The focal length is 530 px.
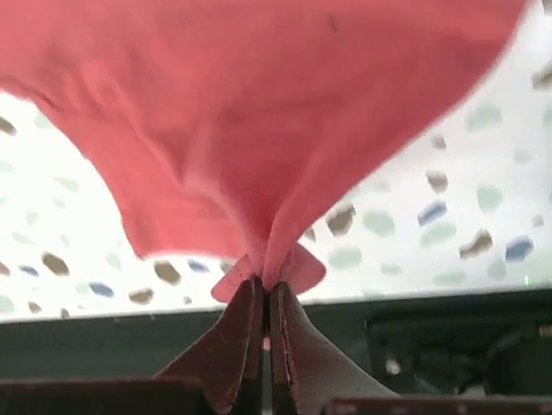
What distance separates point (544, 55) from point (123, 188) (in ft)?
0.66

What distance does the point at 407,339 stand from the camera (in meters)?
0.32

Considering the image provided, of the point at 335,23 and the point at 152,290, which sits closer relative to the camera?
the point at 335,23

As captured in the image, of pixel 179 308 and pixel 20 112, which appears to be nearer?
pixel 20 112

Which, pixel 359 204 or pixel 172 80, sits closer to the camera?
pixel 172 80

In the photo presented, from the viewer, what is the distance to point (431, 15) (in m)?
0.21

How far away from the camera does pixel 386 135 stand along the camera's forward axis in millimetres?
236

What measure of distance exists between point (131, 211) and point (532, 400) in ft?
0.86

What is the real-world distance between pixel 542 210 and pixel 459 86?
0.08m

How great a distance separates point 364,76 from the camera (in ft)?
0.74

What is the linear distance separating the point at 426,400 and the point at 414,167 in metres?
0.23

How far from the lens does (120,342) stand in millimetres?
359

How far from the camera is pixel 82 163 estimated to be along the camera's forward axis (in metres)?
0.27

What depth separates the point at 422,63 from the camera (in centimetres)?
21.9

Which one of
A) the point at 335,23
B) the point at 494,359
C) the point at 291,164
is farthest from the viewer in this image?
the point at 494,359

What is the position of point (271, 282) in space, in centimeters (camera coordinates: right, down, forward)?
(-0.1, 2.1, 14.4)

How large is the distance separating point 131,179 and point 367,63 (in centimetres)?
12.8

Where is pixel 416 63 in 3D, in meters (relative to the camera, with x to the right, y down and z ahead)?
(0.058, -0.059, 0.219)

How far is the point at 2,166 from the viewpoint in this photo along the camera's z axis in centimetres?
27.4

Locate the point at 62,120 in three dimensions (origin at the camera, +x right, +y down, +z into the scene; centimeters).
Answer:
(-10.1, -4.1, 24.7)

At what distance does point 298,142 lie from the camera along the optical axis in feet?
0.78

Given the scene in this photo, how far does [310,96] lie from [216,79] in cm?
4.1

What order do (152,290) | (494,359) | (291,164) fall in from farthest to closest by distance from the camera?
(152,290) → (494,359) → (291,164)
